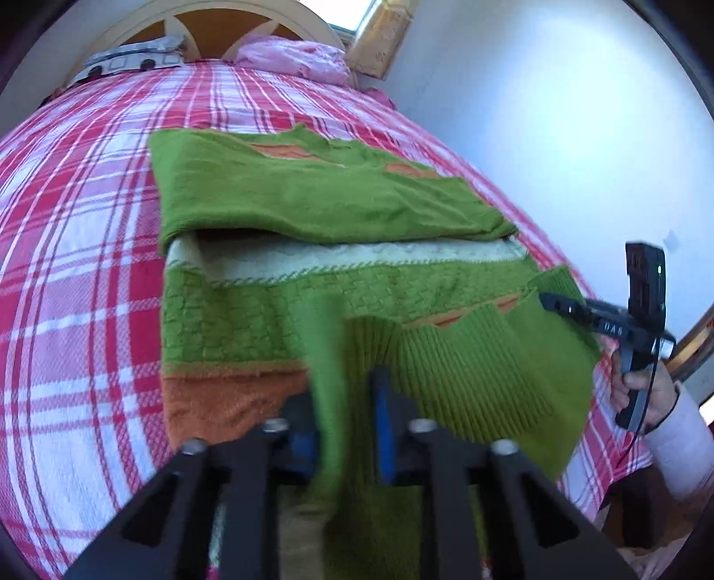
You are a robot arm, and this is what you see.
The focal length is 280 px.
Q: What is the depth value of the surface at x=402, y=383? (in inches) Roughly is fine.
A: 5
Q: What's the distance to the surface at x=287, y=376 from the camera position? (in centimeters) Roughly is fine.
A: 11
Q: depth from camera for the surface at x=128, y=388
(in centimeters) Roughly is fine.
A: 8
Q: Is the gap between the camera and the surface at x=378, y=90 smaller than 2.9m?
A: Yes.
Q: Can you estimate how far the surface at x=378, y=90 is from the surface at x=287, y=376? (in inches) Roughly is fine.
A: 77
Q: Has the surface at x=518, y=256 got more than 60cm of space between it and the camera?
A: No.
